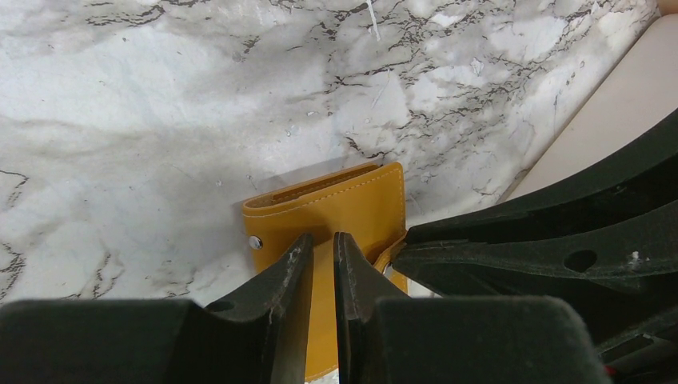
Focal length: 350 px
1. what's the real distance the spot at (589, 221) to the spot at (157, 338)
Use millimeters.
150 mm
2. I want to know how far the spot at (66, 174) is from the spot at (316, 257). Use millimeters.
96 mm
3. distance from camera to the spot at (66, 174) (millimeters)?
110 mm
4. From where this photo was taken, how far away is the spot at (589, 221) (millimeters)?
131 mm
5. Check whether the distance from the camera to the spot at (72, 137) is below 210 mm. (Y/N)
Y
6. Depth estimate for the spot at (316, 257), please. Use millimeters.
156 mm
